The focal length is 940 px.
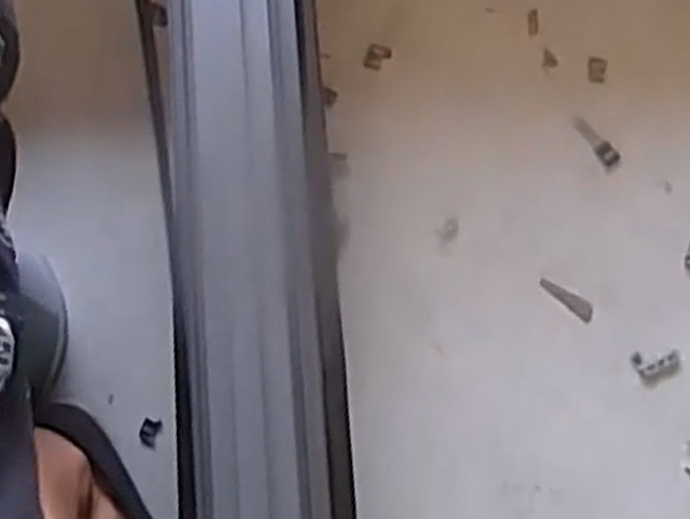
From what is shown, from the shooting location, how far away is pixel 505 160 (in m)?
0.68

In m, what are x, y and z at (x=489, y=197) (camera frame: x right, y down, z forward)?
(0.102, -0.044, 0.666)

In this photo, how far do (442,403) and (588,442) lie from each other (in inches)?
3.94

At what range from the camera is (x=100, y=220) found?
66.5 cm

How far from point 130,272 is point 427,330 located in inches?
8.21

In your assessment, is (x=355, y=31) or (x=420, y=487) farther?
(x=355, y=31)

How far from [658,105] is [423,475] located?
0.31 m

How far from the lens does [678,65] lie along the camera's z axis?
690 mm

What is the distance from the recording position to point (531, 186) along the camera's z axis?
0.67 m

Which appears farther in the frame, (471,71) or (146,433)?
(471,71)

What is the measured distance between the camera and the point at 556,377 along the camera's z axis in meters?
0.64

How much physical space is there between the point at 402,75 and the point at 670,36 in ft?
0.65

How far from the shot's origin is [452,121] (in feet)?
2.23

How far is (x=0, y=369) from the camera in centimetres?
30.9

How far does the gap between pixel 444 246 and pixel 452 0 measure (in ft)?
0.62

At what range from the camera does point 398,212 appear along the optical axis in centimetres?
66.0

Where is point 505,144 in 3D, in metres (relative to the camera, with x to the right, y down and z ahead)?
(0.116, -0.083, 0.678)

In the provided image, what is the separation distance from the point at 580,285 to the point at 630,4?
216 millimetres

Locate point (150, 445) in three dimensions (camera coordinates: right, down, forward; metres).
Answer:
(-0.129, 0.123, 0.623)

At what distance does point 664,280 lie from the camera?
65.5cm
